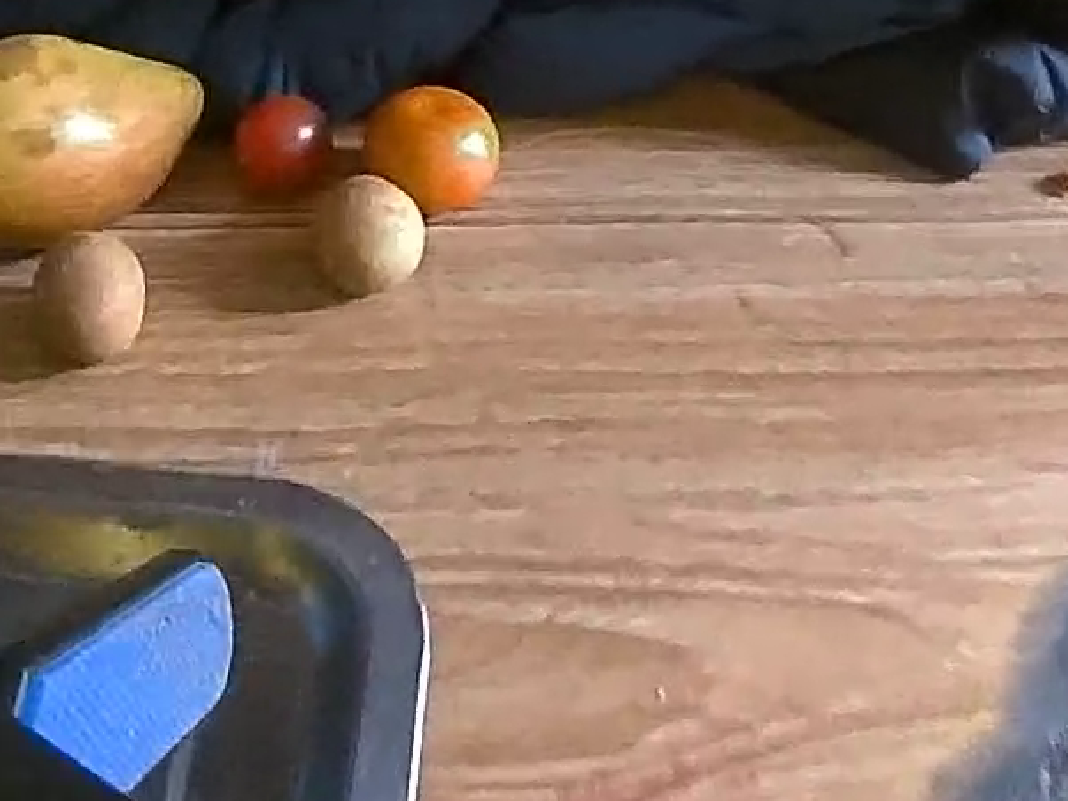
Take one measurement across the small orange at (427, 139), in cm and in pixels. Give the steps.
True size ≈ 3.4 cm
Edges: (380, 104), (489, 186)
Apparent size = √((489 − 380)² + (186 − 104)²) = 136 px
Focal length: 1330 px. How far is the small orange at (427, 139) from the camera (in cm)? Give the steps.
Depth = focal length × true size / apparent size = 1330 × 3.4 / 136 = 33.2 cm
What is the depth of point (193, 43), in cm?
32.8
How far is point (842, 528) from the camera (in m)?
0.264
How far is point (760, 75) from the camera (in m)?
0.364
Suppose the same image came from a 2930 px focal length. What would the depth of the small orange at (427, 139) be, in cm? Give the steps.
Depth = focal length × true size / apparent size = 2930 × 3.4 / 136 = 73.2 cm
